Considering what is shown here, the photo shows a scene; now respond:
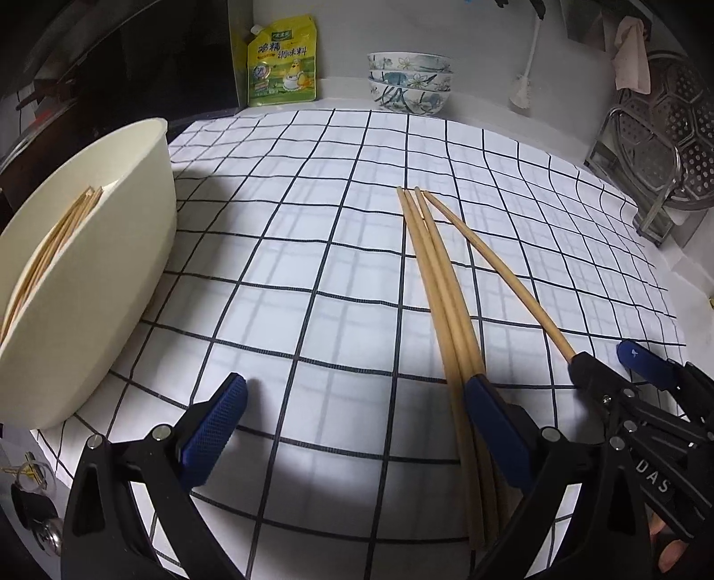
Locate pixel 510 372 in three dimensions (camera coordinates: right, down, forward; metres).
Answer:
(0.082, 0.039, 0.126)

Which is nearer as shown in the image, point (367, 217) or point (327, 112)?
point (367, 217)

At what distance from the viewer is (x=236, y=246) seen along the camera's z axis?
0.167 metres

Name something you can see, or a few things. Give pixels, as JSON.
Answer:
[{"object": "cream tub", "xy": [112, 277]}, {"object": "yellow pouch", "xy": [282, 63]}]

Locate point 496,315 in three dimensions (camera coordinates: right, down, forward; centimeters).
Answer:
(8.2, 0.9, 14.6)

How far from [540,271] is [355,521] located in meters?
0.195

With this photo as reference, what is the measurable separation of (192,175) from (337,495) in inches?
11.66

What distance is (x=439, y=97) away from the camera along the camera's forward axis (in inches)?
10.73

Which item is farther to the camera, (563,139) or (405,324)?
(563,139)

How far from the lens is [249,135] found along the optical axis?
0.270m

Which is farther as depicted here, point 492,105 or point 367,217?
point 492,105

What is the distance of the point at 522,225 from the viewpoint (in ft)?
0.650

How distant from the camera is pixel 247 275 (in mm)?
154

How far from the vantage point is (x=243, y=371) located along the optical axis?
12.0 cm

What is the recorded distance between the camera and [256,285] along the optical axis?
15.0 cm

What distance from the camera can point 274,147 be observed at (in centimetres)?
25.1

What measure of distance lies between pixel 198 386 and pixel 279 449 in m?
0.051

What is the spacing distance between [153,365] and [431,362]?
14.9 cm
